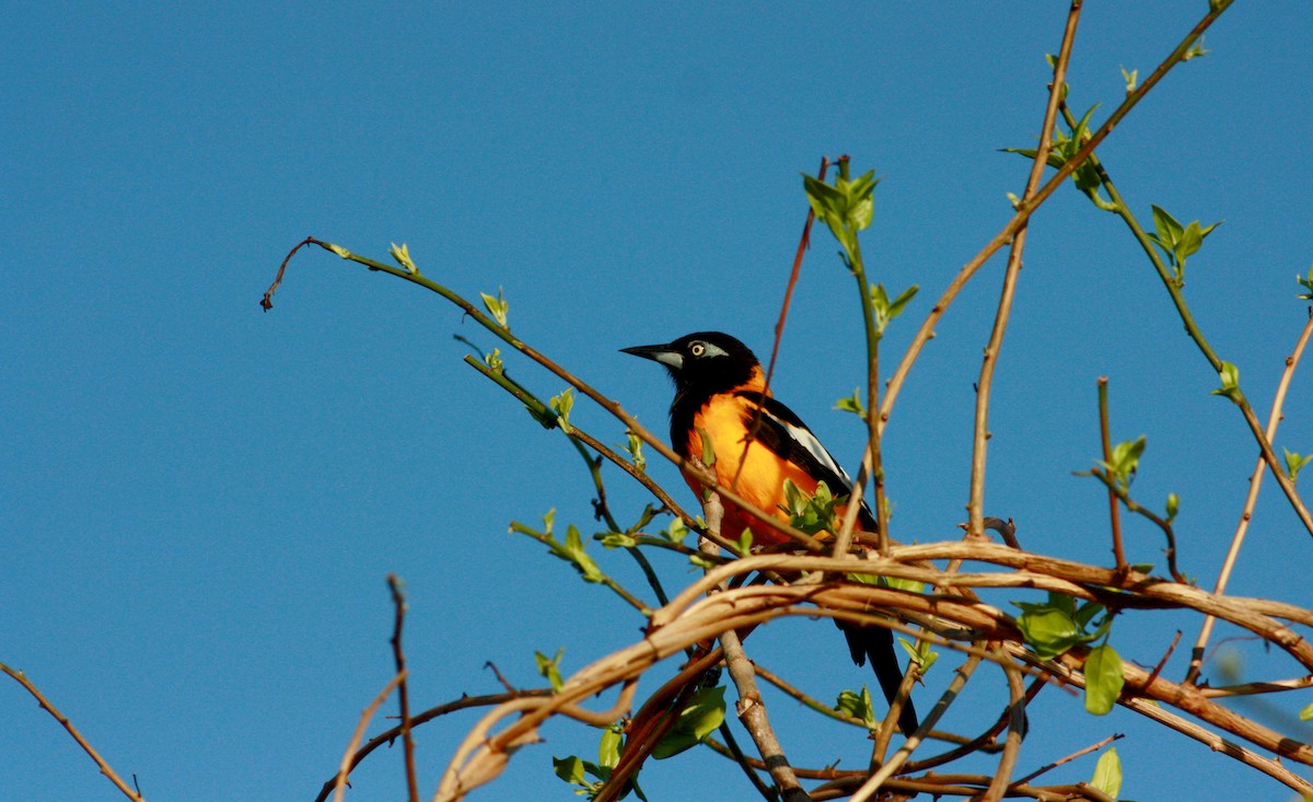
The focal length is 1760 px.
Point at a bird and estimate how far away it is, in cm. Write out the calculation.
Position in the image: (757, 461)
Edge pixels: (678, 339), (915, 729)
Size in the image = √((915 - 678)² + (729 - 339)²) = 456 px
Physical size ≈ 21.0 cm
Depth = focal length × physical size / size in the image = 1760 × 21.0 / 456 = 81.1 cm
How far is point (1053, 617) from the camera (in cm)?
44.1
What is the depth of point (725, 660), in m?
0.500
